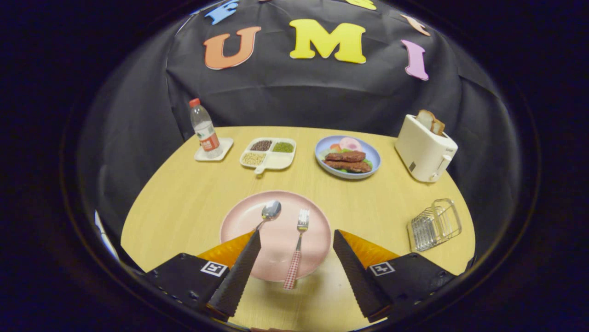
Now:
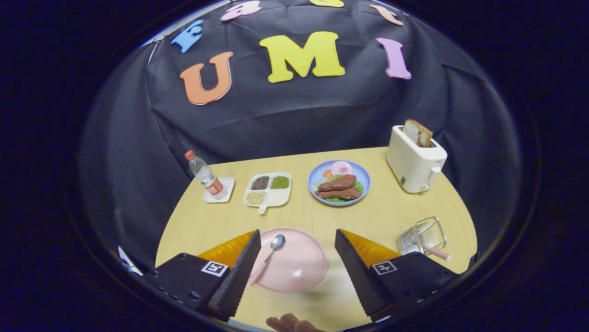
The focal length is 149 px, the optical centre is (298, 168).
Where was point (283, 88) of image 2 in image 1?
[302, 65]
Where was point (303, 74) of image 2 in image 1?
[325, 56]
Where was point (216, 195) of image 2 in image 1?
[209, 152]
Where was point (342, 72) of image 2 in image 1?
[363, 60]
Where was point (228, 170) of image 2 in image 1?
[228, 132]
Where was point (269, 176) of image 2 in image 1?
[272, 140]
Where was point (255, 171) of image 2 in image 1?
[258, 135]
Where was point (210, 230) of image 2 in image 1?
[193, 189]
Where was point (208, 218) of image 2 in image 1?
[194, 177]
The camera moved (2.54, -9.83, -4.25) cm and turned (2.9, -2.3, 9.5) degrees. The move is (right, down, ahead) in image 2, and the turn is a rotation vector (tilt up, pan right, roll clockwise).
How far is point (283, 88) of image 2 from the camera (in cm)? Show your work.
Match in image 1: (302, 65)
Lens distortion: too large to triangulate
Depth by eye ≈ 56.2 cm
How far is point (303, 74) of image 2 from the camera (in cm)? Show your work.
Match in image 1: (325, 56)
Lens distortion: too large to triangulate
Depth by eye ≈ 51.9 cm
